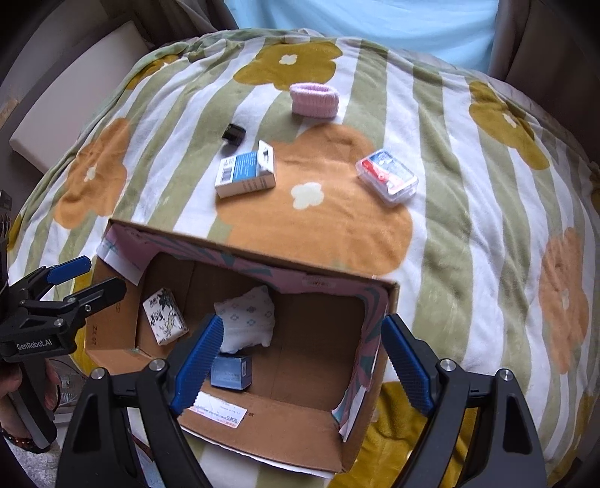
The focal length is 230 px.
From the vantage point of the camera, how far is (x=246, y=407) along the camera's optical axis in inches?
7.48

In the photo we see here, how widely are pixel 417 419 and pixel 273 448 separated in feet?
0.523

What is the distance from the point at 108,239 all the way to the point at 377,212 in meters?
0.325

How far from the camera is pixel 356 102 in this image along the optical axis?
0.342 metres

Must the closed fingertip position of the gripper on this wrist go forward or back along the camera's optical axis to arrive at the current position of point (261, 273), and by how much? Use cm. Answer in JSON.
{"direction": "forward", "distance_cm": 7.4}

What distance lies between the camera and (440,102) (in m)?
0.337

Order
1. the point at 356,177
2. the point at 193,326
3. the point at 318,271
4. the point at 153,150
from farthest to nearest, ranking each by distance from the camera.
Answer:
the point at 153,150
the point at 356,177
the point at 193,326
the point at 318,271

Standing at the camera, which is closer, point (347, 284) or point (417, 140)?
point (347, 284)

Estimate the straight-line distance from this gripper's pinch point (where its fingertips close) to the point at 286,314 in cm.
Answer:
11.8

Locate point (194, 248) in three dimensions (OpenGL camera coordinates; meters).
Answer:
(-0.098, 0.006, -0.198)

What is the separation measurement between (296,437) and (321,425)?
3.3 cm

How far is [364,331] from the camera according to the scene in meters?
0.211

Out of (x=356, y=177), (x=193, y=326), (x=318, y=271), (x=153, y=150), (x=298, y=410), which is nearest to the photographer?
(x=318, y=271)

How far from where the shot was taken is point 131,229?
0.666 feet

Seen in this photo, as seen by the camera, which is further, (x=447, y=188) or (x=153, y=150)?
(x=153, y=150)

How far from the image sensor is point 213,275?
0.265 meters

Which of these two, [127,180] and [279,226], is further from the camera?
[127,180]

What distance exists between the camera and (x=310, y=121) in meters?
0.325

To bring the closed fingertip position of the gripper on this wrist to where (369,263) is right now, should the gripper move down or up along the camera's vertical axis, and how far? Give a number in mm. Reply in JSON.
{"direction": "up", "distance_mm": 28}

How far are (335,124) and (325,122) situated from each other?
0.016 m

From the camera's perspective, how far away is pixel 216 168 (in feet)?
1.096

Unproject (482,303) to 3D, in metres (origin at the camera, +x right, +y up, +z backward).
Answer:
(0.213, -0.056, -0.202)

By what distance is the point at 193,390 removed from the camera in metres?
0.072

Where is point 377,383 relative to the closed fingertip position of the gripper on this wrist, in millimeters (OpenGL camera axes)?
(54, -53, -8)

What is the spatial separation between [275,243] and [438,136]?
1.069 ft

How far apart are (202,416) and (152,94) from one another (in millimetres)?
605

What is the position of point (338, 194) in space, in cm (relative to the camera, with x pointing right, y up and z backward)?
(4.9, 7.7, -28.2)
